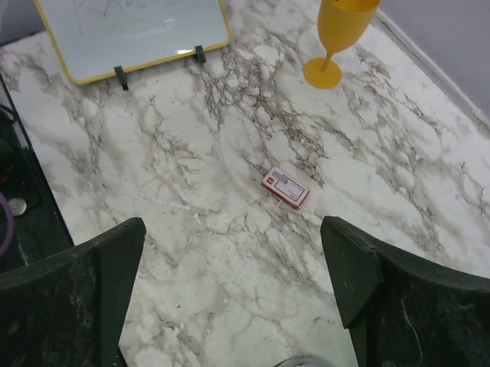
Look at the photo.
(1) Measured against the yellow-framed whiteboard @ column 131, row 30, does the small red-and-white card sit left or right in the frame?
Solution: right
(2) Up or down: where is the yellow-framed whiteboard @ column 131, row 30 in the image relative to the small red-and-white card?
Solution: up
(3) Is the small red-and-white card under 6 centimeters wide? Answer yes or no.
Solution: yes
